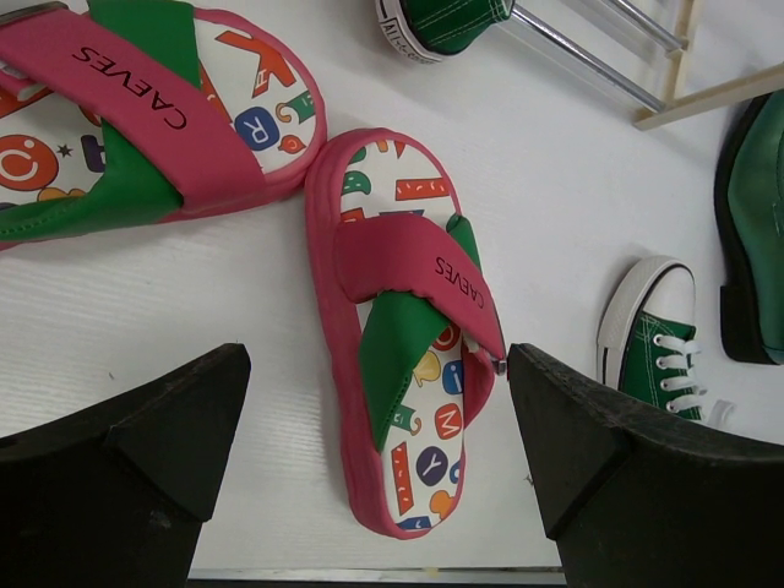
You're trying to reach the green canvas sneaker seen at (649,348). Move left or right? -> Right
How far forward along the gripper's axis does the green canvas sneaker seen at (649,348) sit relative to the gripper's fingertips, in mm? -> 129 millimetres
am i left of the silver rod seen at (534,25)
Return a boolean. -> True
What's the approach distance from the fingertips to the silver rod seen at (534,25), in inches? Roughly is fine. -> 11 inches
